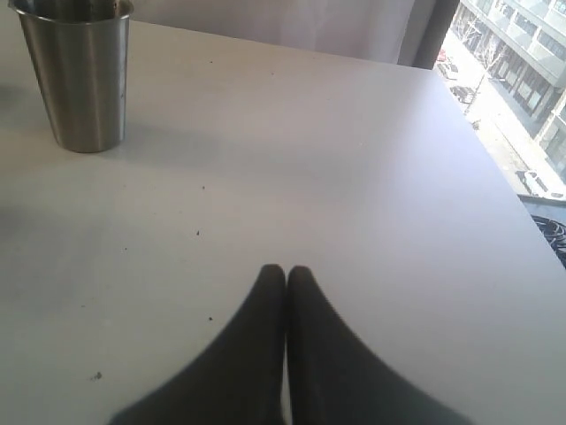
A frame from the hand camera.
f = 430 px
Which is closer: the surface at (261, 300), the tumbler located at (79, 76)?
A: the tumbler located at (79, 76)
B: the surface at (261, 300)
B: the surface at (261, 300)
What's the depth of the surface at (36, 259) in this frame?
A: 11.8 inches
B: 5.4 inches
A: 11.8 inches
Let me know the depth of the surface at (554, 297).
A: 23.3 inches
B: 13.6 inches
B: 13.6 inches
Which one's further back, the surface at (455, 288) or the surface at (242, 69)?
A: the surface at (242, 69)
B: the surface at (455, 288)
A: the surface at (242, 69)
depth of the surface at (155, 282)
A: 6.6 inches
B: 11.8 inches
B: 11.8 inches
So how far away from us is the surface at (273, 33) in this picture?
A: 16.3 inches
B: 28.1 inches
B: 28.1 inches
